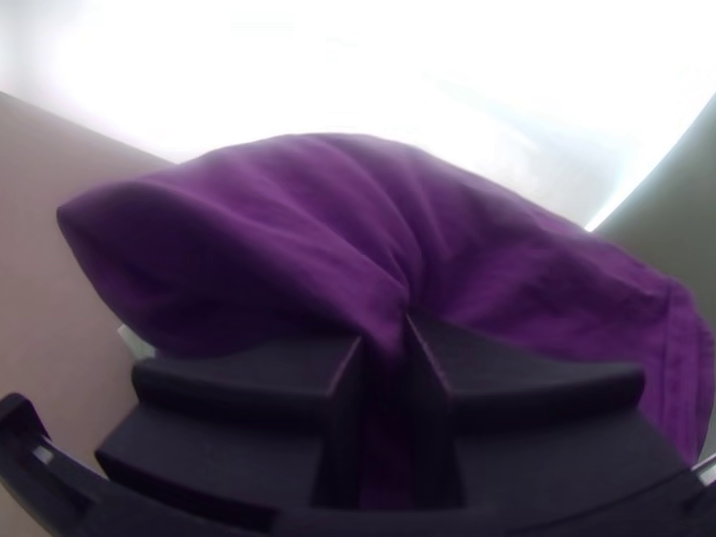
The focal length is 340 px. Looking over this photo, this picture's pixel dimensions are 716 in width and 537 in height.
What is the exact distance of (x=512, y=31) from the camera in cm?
33.7

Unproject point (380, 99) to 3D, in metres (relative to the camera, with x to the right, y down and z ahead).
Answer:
(0.030, -0.249, 0.463)

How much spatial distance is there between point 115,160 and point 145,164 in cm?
4.4

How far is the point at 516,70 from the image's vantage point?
0.378 meters

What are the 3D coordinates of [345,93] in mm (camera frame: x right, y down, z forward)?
(-23, -260, 466)

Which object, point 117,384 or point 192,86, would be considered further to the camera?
point 192,86

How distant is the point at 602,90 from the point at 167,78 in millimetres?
716

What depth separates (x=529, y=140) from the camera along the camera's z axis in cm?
45.3

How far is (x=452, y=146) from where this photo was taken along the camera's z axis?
0.494 meters

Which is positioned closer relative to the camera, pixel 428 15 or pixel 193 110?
pixel 428 15

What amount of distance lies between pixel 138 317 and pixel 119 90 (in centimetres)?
54.5

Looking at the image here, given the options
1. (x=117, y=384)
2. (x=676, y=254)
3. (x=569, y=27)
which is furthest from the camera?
(x=676, y=254)

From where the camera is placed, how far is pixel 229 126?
51.3 centimetres

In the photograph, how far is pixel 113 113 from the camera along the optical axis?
14.54 inches

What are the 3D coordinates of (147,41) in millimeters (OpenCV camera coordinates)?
(-385, -376, 414)

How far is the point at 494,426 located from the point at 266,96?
558 millimetres

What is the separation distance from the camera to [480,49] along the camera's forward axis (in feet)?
1.216

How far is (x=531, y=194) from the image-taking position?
0.524 metres

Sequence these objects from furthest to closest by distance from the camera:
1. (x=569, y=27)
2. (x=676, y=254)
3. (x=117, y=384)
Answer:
1. (x=676, y=254)
2. (x=569, y=27)
3. (x=117, y=384)

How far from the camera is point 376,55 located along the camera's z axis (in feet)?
1.354

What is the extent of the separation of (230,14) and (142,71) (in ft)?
0.692

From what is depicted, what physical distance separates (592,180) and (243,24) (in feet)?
2.066

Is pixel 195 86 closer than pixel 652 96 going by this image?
No
